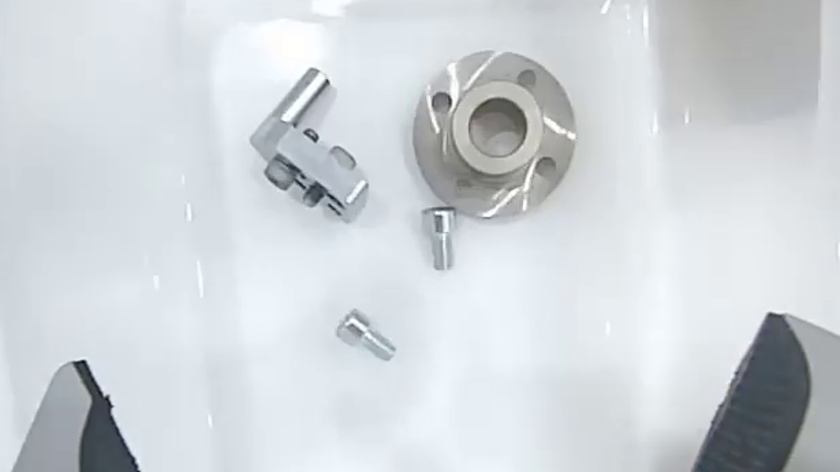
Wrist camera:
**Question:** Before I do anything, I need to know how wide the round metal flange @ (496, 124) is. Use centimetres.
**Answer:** about 5.9 centimetres

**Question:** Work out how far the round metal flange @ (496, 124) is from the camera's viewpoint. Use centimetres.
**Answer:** about 22.8 centimetres

